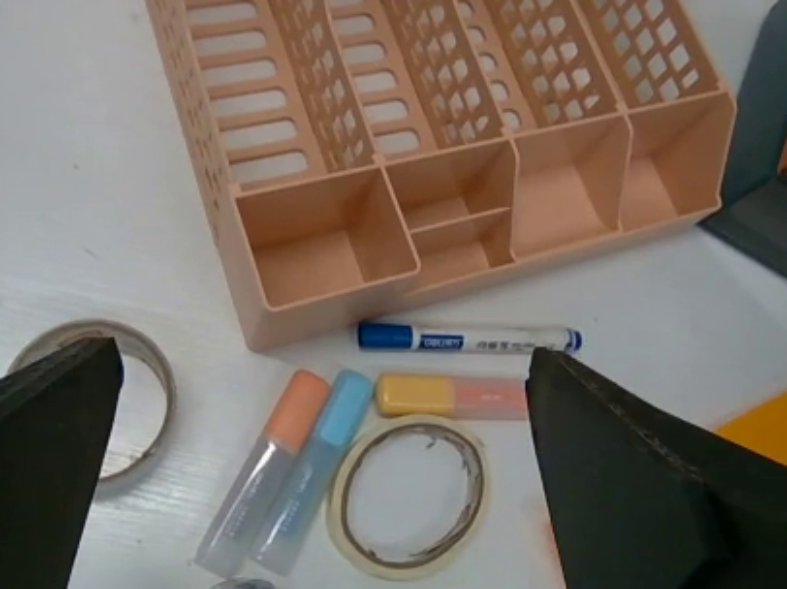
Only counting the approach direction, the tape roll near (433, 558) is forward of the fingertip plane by 6.5 cm.
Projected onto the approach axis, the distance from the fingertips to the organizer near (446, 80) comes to 34.0 cm.
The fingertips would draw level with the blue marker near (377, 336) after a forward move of 17.7 cm.
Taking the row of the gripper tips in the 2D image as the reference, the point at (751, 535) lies below it.
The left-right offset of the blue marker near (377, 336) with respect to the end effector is 2.1 cm right.
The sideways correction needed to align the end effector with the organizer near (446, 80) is 6.8 cm right.
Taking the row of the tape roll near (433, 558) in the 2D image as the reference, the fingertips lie above it.
